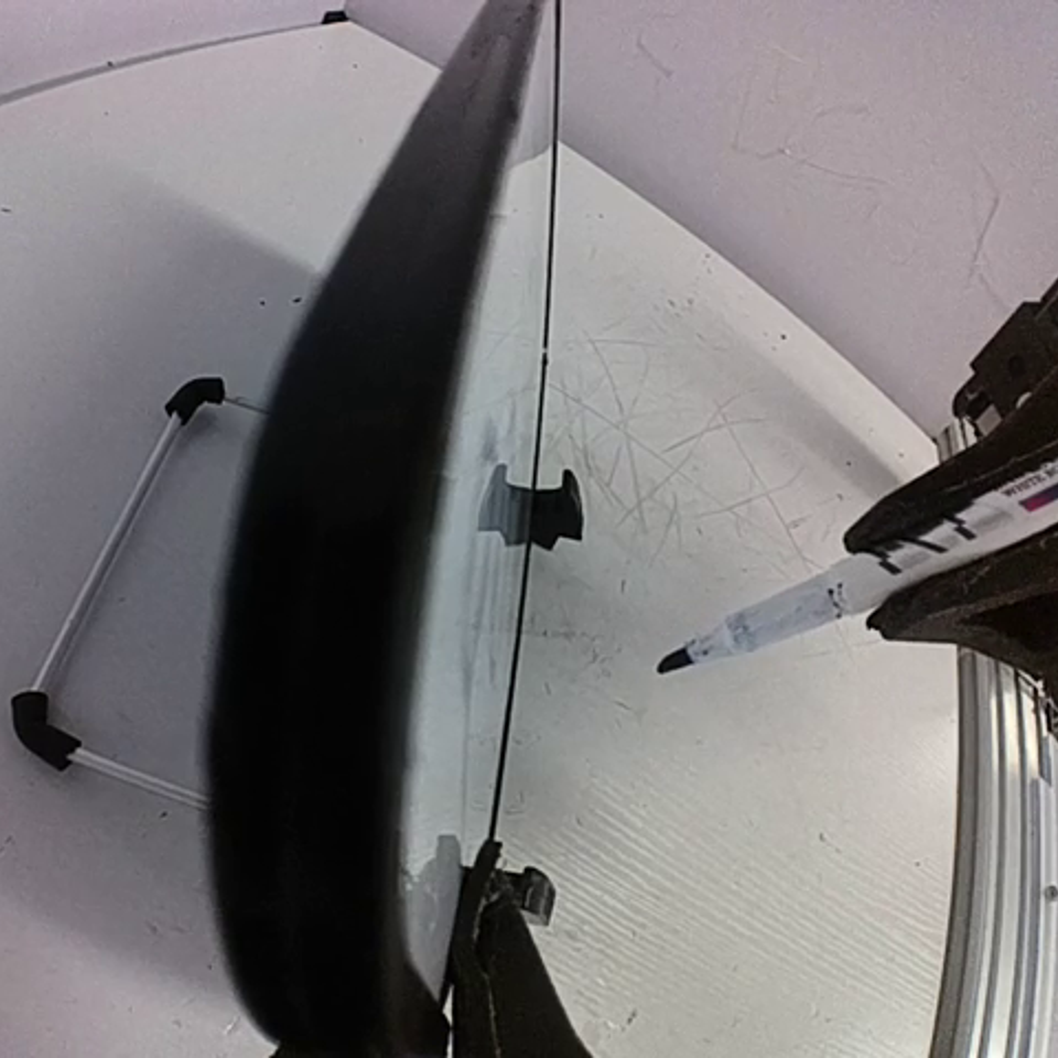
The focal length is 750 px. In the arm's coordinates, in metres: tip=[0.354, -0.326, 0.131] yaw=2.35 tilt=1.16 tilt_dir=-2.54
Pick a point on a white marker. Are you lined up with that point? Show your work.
White marker: pixel (818, 600)
Going straight down, the gripper lands at: (268, 960)
Error right in the image ≈ 0.060 m
Error up in the image ≈ 0.045 m
Image right, in the arm's axes = (cos(yaw), sin(yaw)) = (cos(2.35), sin(2.35)) = (-0.703, 0.711)
Image up, in the arm's axes = (-sin(yaw), cos(yaw)) = (-0.711, -0.703)
Move = error right × image right + error up × image up = 0.060 × (-0.703, 0.711) + 0.045 × (-0.711, -0.703) = (-0.074, 0.011) m
New position = tip + move = (0.354, -0.326) + (-0.074, 0.011) = (0.280, -0.315) m
Distance to move = √((-0.074)² + 0.011²) = 0.075 m
Lined up (within 0.02 m)? 0.075 ≥ 0.02, so no
